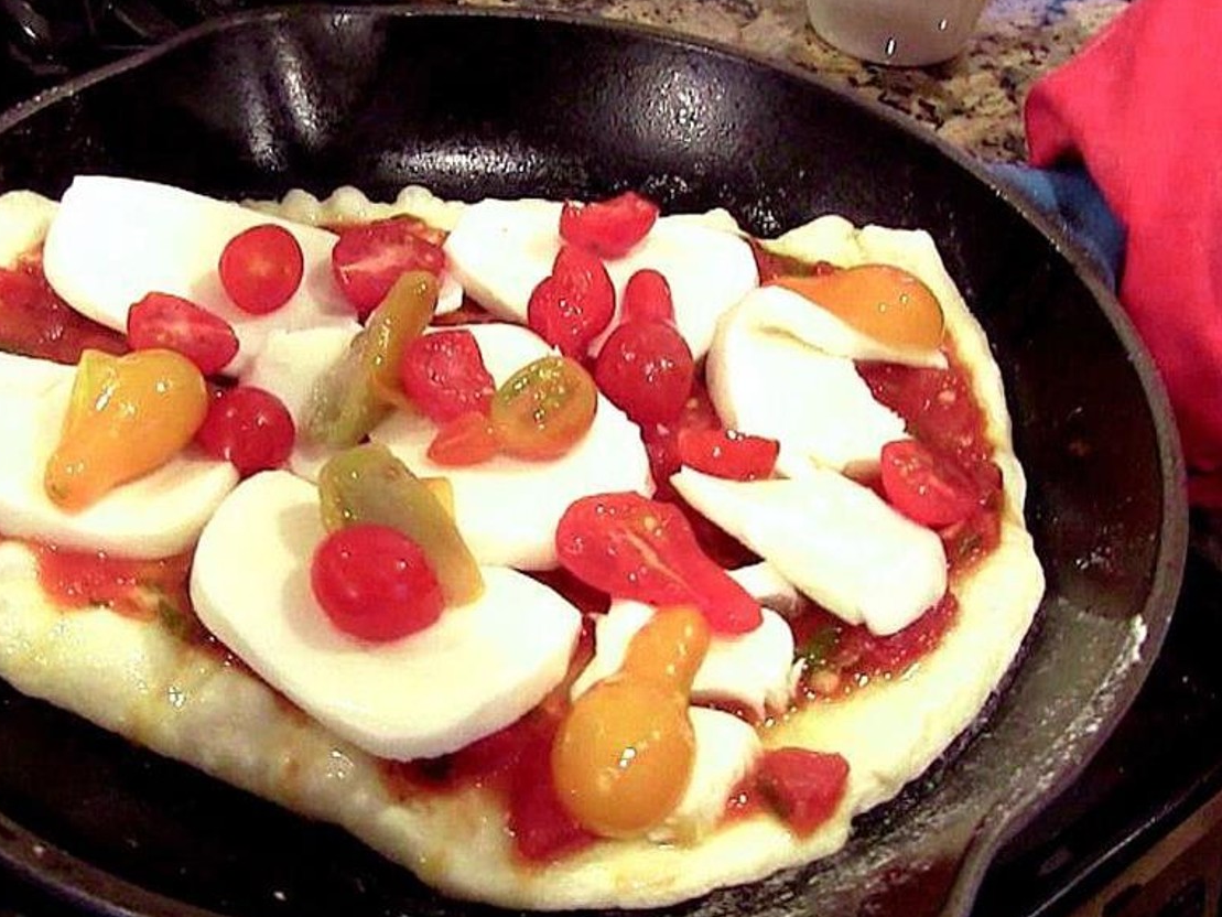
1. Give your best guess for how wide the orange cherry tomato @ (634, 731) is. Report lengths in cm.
2.5 cm, roughly.
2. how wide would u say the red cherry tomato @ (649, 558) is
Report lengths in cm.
Around 2.0 cm, I'd say.
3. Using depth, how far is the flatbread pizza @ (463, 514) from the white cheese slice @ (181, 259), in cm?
Estimated: 10.0 cm.
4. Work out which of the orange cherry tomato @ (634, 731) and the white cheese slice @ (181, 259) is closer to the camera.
Looks like the orange cherry tomato.
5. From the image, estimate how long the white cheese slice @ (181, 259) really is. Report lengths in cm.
9.3 cm.
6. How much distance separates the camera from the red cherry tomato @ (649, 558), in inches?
Roughly 19.7 in.
